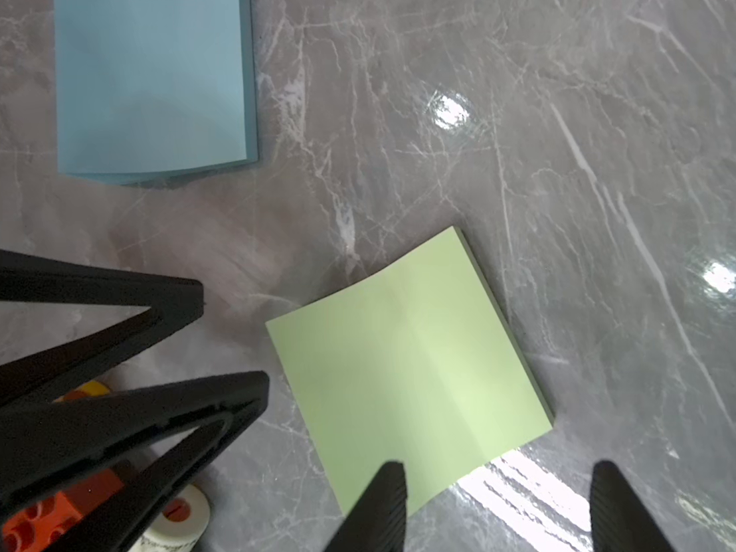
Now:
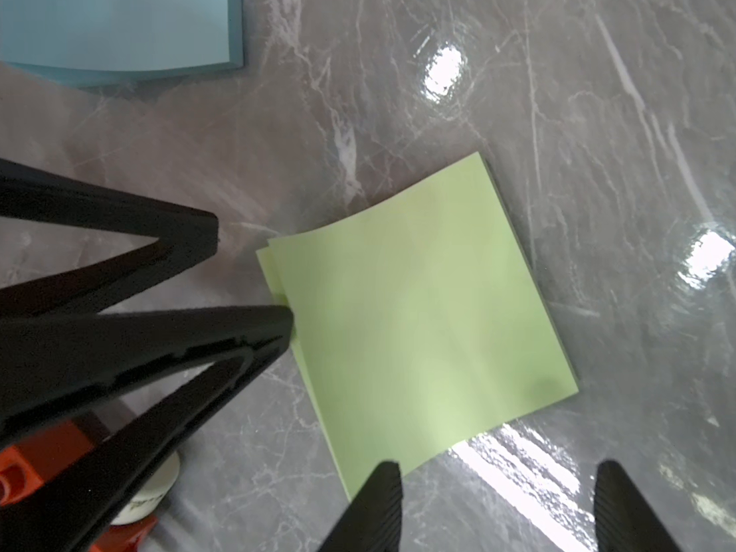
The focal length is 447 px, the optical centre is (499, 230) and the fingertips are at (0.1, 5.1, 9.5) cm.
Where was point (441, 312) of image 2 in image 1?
[431, 366]
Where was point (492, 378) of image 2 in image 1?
[476, 423]
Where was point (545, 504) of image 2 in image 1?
[531, 534]
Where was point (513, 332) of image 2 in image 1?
[492, 381]
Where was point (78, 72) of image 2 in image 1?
[120, 174]
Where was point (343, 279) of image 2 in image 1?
[339, 344]
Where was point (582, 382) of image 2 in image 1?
[557, 422]
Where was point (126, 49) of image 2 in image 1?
[158, 151]
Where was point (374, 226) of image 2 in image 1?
[365, 295]
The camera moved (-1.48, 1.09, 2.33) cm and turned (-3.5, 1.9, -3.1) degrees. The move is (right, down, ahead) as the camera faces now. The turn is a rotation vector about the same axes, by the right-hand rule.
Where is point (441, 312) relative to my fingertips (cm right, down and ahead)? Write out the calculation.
Match in image 1: (431, 366)
Lens distortion: small
Corrected for the turn = (431, 366) rotated by (3.5, -1.9, 3.1) degrees = (411, 333)
Parallax in x = 411 - 441 = -30 px
Pixels from centre = 411 - 499 = -88 px
Depth = (focal length × move right - pixels from centre × move ahead) / parallax = (447 × (-1.48) - (-88) × 2.33) / (-30) = (-661.56 - (-205.04)) / (-30) = -456.52 / (-30) = 15.2 cm
Right of the camera ≈ -1.9 cm
Down from the camera ≈ 2.6 cm
From the fingertips = (right, down, depth) - fingertips = (-1.9, 2.6, 15.2) - (0.1, 5.1, 9.5) = (-2.0, -2.5, 5.7) cm
Would the fingertips close on that exact spot? no
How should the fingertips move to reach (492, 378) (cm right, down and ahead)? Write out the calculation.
Match in image 1: (476, 423)
Lens distortion: small
Corrected for the turn = (476, 423) rotated by (3.5, -1.9, 3.1) degrees = (452, 390)
Parallax in x = 452 - 492 = -40 px
Pixels from centre = 452 - 499 = -47 px
Depth = (focal length × move right - pixels from centre × move ahead) / parallax = (447 × (-1.48) - (-47) × 2.33) / (-40) = (-661.56 - (-109.51)) / (-40) = -552.05 / (-40) = 13.8 cm
Right of the camera ≈ -0.2 cm
Down from the camera ≈ 4.3 cm
From the fingertips = (right, down, depth) - fingertips = (-0.2, 4.3, 13.8) - (0.1, 5.1, 9.5) = (-0.3, -0.8, 4.3) cm
Would the fingertips close on that exact spot? no
